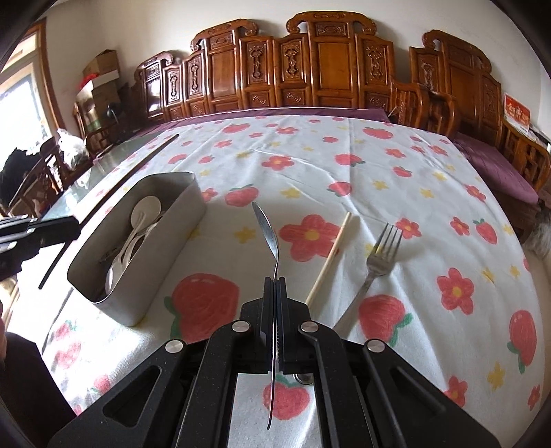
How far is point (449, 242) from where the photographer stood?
19.8cm

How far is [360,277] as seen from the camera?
0.623 feet

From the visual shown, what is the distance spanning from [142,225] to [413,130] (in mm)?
671

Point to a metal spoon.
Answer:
[265,224]

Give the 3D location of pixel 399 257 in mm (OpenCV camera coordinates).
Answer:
(134, 26, 198)

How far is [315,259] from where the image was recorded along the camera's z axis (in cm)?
21.2

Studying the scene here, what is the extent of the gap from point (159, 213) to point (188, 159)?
0.215 metres

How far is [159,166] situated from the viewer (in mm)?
442

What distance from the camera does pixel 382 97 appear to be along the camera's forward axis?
0.890 m

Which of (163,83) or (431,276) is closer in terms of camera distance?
(431,276)

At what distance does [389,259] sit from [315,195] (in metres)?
0.133

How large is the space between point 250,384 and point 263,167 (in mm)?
319

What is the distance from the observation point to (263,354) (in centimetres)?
6.9

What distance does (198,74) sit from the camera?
1.124 m

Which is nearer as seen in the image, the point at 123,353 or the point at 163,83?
the point at 123,353

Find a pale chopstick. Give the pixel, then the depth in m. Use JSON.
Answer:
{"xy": [329, 258], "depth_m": 0.207}

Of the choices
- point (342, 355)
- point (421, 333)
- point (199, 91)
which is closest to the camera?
point (342, 355)

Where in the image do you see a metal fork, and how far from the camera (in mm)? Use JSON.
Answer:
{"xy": [379, 258], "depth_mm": 199}

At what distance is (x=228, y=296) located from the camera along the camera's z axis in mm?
193

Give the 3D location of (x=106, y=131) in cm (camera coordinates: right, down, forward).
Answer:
(-143.5, -86.8, 122.9)

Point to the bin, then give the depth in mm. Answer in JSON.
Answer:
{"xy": [165, 248], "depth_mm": 212}
